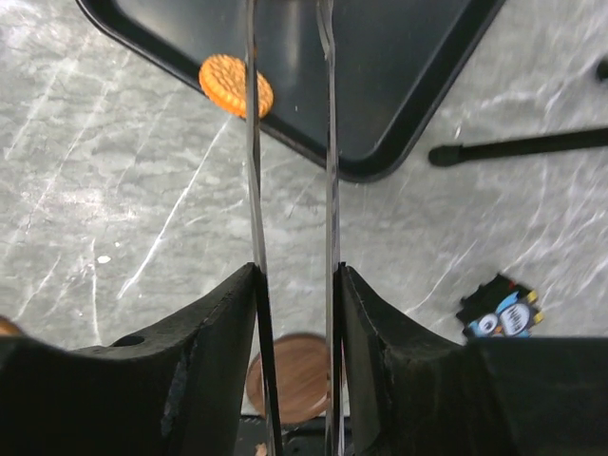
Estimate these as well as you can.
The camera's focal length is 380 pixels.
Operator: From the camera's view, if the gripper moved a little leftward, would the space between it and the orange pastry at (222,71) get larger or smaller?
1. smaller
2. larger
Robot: 1
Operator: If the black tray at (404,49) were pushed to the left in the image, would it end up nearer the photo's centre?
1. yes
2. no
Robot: 1
